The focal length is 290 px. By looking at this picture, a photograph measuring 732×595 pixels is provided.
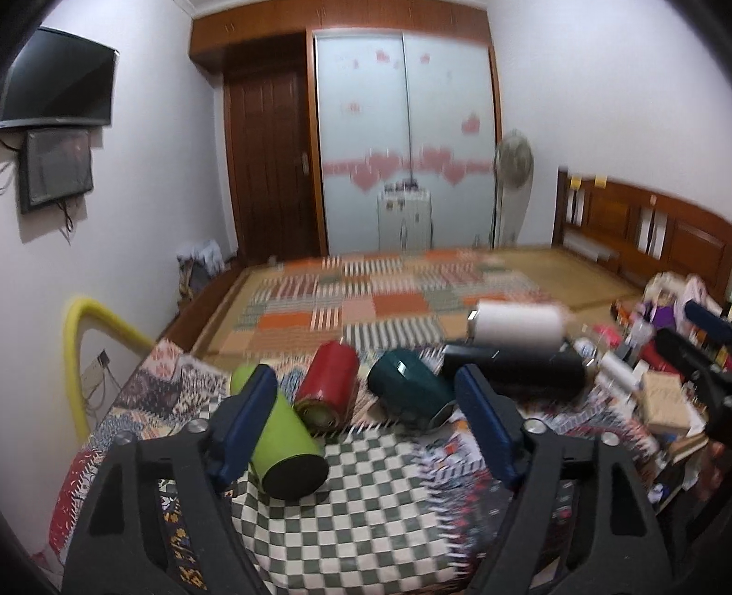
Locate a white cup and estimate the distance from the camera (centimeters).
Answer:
(515,326), 33.6 centimeters

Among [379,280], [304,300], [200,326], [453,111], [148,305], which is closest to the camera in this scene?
[200,326]

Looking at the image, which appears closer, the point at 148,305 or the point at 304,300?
the point at 304,300

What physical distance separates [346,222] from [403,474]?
2104mm

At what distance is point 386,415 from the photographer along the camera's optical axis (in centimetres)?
31.4

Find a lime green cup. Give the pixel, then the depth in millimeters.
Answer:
(284, 449), 205 millimeters

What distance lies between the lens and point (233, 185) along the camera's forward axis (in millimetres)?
2455

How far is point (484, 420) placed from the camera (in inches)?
3.32

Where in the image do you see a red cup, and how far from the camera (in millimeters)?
[330, 384], 298 millimeters

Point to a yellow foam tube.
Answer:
(71, 353)

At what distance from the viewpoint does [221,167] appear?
235.8 centimetres

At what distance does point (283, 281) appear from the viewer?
121.4cm

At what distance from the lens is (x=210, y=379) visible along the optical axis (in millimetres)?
518

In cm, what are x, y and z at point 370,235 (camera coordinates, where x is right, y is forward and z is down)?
(3.9, 225.2, -49.4)

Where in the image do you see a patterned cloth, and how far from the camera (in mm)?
(358, 505), 209 mm

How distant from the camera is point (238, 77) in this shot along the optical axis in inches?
77.91

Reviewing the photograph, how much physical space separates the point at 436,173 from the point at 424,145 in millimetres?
249

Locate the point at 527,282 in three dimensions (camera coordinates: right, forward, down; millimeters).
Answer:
(691, 1081, -63)

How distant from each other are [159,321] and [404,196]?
173.9cm

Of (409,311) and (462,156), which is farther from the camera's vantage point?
(462,156)

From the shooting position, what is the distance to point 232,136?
2.25 m

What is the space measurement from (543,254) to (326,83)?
6.332 feet

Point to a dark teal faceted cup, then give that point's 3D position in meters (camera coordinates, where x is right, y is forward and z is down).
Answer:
(408, 389), at (0.043, 0.278, 0.093)
